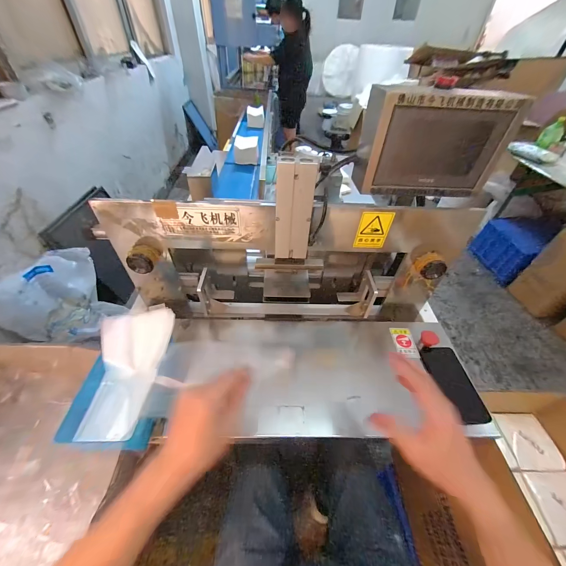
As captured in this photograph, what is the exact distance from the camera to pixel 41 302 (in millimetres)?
1042

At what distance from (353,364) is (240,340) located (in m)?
0.292

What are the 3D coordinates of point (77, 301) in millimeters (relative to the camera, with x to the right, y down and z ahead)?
(-948, 86, 1152)

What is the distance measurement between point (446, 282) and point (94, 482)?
6.940 feet

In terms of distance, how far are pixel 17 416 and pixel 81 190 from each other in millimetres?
1304

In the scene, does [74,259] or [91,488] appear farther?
[74,259]

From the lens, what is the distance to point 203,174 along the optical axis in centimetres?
87.5

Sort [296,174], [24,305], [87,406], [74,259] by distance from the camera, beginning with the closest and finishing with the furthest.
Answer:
[296,174] < [87,406] < [24,305] < [74,259]

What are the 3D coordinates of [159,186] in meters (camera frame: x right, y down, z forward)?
(-1.258, -0.980, 2.535)

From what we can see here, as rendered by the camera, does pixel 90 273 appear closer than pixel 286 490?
No

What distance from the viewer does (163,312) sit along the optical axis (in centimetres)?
51.3

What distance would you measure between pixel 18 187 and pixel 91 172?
0.460 m

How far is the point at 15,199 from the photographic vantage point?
44.11 inches

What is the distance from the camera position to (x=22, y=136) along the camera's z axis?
1.118 metres

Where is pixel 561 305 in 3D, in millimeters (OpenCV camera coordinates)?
(1630, 131, 1464)

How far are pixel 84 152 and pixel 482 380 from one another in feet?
8.142

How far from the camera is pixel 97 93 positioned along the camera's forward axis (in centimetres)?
152.9

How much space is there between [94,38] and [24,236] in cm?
170.7

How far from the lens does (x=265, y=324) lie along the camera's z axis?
66.7cm

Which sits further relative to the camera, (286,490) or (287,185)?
(286,490)

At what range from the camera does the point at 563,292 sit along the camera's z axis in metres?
1.415

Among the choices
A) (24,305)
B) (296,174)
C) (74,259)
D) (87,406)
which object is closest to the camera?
(296,174)

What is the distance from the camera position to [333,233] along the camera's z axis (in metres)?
1.076
